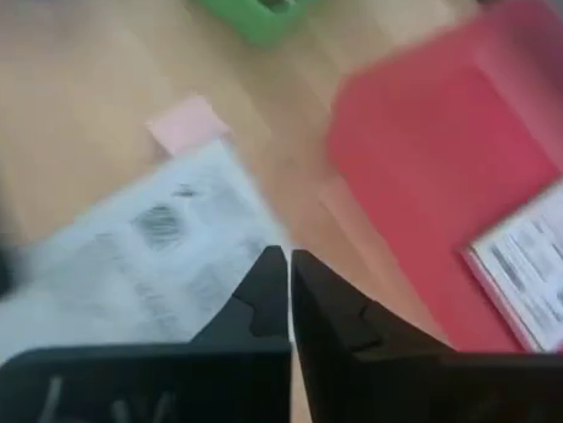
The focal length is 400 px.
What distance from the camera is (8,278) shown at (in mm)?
110

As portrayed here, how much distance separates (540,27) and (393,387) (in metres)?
0.346

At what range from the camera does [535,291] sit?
0.286 m

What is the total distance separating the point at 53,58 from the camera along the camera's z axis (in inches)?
11.04

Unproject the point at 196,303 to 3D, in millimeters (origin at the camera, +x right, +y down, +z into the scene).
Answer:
(-30, 33, 140)

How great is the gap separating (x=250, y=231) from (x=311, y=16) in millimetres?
254

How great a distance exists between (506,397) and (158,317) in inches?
4.50

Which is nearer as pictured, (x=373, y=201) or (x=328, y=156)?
(x=373, y=201)

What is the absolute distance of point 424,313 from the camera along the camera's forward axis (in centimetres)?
28.4

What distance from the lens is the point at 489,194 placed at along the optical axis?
1.052ft

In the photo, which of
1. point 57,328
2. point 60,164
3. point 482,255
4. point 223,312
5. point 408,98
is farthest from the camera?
point 408,98

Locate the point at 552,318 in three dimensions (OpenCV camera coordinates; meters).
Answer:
(0.183, 0.073, 0.283)

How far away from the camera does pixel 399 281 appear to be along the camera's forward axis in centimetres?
28.7

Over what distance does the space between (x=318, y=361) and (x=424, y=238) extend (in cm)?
18.9

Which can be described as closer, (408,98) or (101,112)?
(101,112)

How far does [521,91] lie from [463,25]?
0.089 metres

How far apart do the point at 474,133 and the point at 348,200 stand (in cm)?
12.7

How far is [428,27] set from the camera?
360 mm

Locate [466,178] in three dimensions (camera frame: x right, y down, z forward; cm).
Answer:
(14.3, -2.6, 32.1)

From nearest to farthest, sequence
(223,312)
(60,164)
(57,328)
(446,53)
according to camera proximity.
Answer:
(223,312) → (57,328) → (60,164) → (446,53)

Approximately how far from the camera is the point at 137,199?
134mm

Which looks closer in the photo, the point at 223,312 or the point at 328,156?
the point at 223,312

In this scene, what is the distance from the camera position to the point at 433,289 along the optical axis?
264 mm
